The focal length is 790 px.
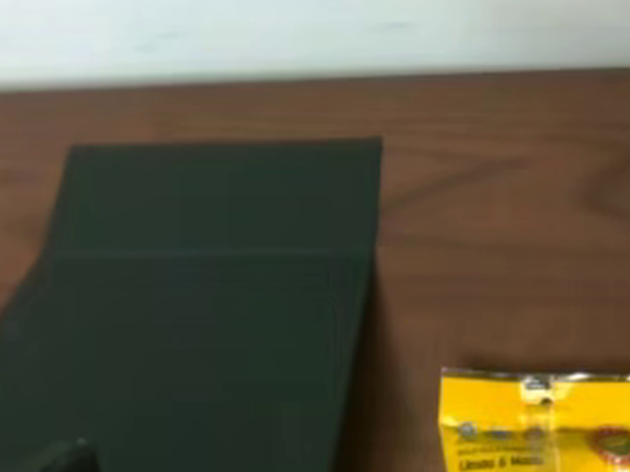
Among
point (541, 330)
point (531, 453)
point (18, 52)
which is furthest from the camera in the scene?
point (18, 52)

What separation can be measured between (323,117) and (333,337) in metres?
0.162

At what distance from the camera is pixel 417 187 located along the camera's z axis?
1.542ft

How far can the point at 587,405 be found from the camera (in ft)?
1.221

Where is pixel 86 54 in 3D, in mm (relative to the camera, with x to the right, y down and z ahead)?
(-148, -122, 560)

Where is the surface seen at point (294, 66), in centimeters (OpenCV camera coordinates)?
(-1.1, -11.5, 54.3)

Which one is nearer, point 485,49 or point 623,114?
point 623,114

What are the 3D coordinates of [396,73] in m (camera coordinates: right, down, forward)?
(0.054, -0.106, 0.513)

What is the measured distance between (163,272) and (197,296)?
3.4 cm

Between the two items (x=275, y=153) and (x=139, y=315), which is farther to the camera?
(x=275, y=153)

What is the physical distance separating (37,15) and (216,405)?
11.63 inches

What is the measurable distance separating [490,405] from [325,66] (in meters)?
0.265

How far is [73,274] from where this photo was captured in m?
0.488

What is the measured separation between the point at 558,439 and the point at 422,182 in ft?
0.577

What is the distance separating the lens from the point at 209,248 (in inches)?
18.93

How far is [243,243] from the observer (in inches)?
18.79

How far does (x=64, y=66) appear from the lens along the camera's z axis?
574mm

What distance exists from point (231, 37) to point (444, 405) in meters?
0.282

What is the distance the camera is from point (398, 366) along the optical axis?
0.425 m

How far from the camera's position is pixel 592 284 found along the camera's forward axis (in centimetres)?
41.8

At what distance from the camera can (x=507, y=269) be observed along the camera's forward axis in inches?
17.08

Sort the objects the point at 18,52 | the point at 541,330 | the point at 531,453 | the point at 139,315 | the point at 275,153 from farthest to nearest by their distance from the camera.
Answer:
the point at 18,52 → the point at 275,153 → the point at 139,315 → the point at 541,330 → the point at 531,453

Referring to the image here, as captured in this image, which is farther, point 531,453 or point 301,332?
point 301,332
